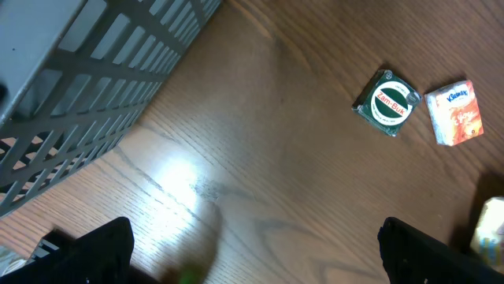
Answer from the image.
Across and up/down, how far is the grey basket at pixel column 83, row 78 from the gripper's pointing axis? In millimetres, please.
94 millimeters left, then 42 millimeters up

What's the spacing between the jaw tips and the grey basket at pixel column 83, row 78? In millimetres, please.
126 millimeters

